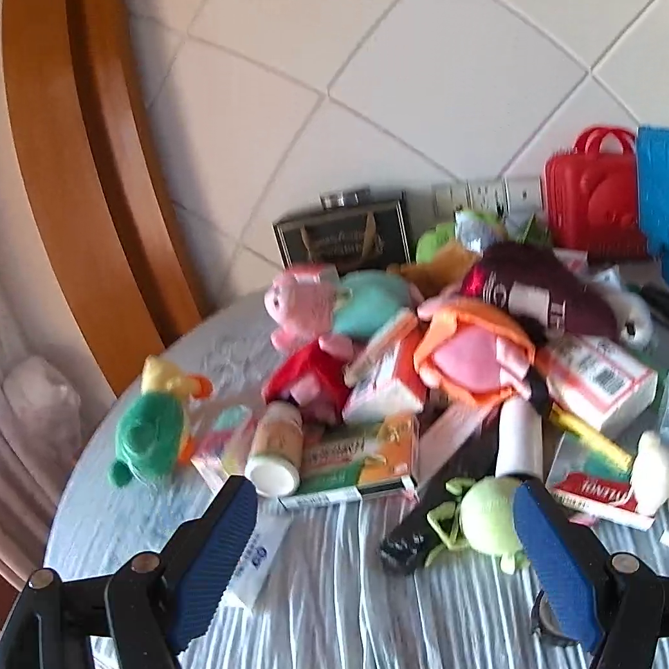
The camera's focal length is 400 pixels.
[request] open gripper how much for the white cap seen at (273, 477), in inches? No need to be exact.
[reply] Around 2 inches.
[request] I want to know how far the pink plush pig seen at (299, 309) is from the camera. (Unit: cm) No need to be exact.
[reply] Around 44 centimetres.
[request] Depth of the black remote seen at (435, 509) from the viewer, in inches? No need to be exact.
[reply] Around 12 inches.
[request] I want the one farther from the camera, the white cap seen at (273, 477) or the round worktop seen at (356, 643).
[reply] The white cap.
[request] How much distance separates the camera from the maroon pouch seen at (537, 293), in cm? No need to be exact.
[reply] Around 37 centimetres.
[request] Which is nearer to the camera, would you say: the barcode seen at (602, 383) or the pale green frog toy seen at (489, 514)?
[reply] The pale green frog toy.
